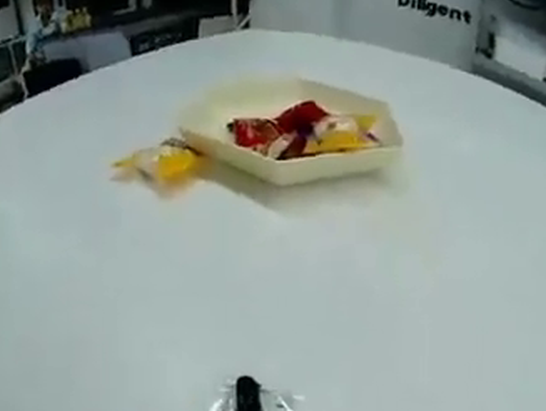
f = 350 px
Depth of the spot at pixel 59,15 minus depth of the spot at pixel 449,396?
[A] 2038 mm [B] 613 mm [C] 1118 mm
[A]
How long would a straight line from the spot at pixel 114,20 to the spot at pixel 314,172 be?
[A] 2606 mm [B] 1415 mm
[A]
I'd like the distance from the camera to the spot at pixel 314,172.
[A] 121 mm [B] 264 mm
[B]
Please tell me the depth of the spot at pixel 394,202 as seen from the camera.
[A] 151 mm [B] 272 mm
[B]
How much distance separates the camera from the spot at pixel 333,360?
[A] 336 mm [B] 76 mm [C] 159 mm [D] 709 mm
[C]
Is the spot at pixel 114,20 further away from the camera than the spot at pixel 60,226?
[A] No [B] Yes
[B]
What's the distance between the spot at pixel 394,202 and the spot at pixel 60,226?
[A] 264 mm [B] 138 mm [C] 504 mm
[A]
